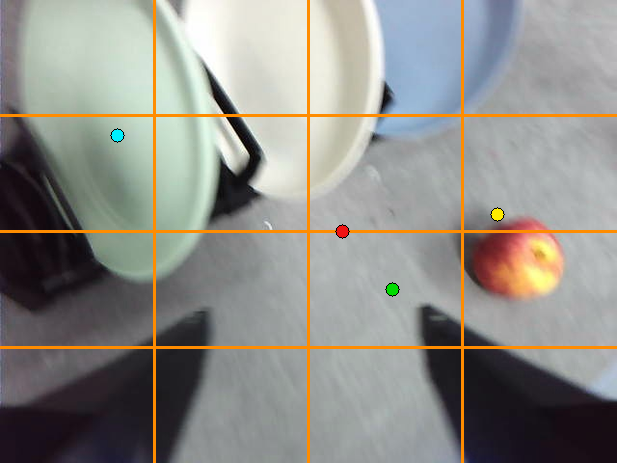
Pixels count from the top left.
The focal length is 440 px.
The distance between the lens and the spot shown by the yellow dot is 48.4 cm.
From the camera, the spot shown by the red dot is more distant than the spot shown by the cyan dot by 12.8 cm.
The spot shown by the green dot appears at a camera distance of 41.1 cm.
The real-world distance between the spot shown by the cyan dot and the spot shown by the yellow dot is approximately 38.7 cm.
